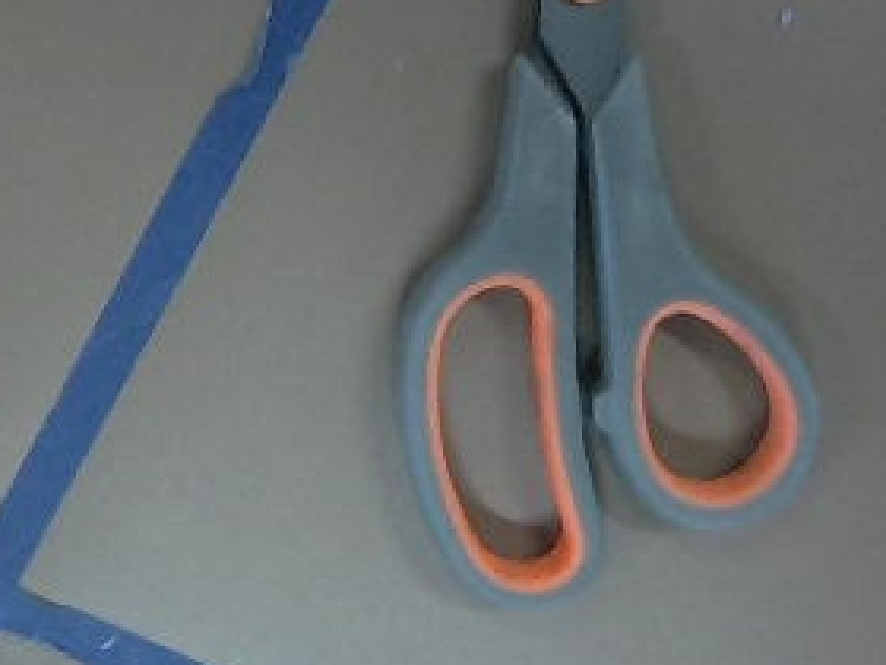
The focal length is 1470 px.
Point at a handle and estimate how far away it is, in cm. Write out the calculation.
Pixel: (517, 248)
Opposite edges: (400, 335), (573, 326)
Apparent span = sqrt((573 - 400)^2 + (335 - 326)^2) = 173 px
Actual span ≈ 3.2 cm
Depth = focal length * actual span / apparent span = 1470 * 3.2 / 173 = 27.2 cm
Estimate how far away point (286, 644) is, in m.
0.290
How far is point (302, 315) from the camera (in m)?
0.275
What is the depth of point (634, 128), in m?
0.265
